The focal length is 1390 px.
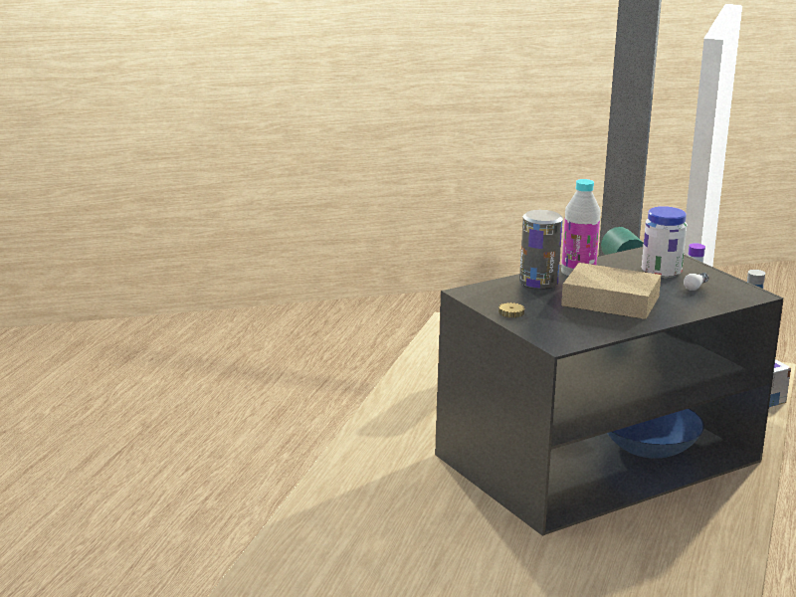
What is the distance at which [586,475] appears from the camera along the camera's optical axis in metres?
2.364

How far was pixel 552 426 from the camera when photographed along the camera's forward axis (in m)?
2.121

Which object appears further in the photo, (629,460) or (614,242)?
(614,242)

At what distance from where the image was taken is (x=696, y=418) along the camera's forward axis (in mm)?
2466

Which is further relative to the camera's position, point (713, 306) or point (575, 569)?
point (713, 306)

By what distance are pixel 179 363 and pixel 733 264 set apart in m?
2.222

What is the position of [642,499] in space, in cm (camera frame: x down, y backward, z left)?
(33.3, -229.3, -40.3)

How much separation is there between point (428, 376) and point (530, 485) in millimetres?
573

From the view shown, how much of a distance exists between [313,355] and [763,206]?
1921 millimetres

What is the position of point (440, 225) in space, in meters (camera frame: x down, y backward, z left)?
(-0.261, -4.946, -0.151)

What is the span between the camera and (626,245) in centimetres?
262.0

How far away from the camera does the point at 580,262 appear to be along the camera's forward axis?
2.374 meters

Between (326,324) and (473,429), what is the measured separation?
8.040 ft

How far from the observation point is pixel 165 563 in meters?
3.353

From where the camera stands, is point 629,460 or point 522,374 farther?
point 629,460

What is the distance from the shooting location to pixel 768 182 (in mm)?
5254

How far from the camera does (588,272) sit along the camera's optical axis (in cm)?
229.7
